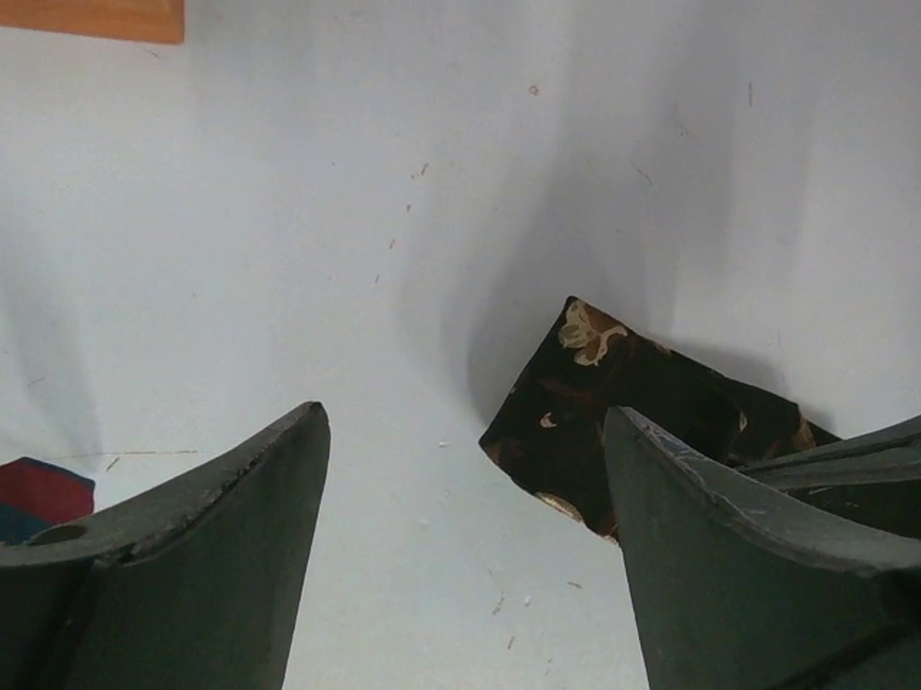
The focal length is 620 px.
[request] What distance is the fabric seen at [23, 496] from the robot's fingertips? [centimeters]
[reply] 13.8
